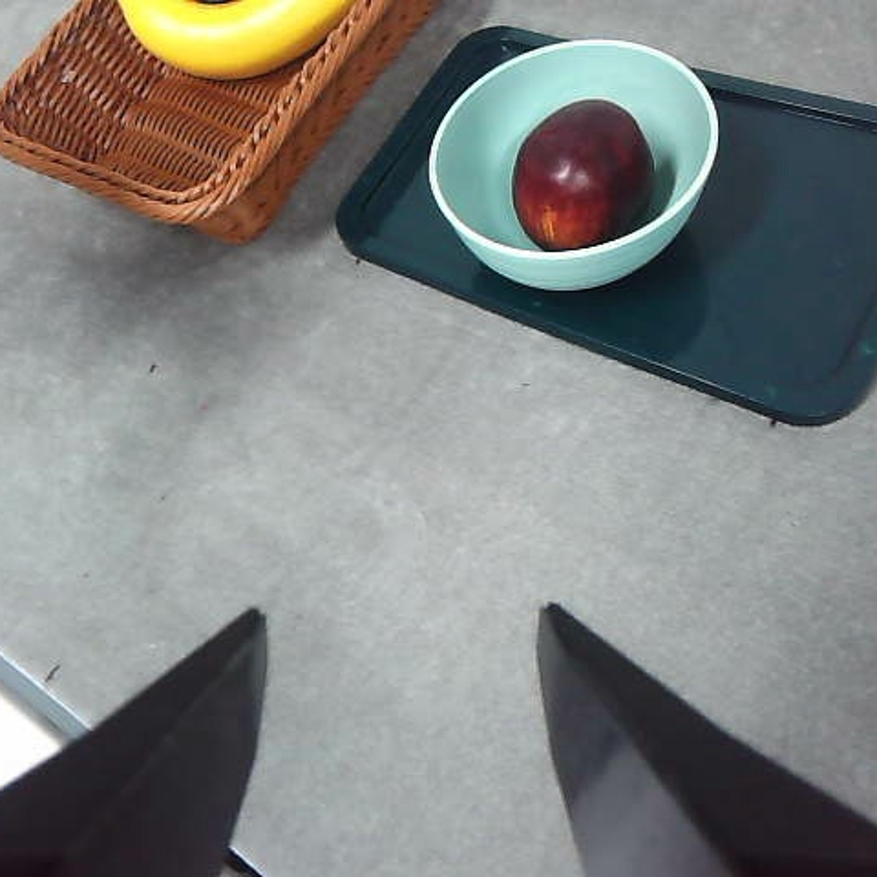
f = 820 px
Operator: Can the hand, opened 80 mm, get around the teal bowl?
Robot: no
Operator: If I drew a straight line from the black tray at pixel (823, 274) to the dark maroon plum at pixel (580, 172), how long would it be? (in millimetres) Roughly is fine.
Robot: 114
Operator: I want to know how far the teal bowl is from the camera. (in millimetres) Roughly is fine.
Robot: 388
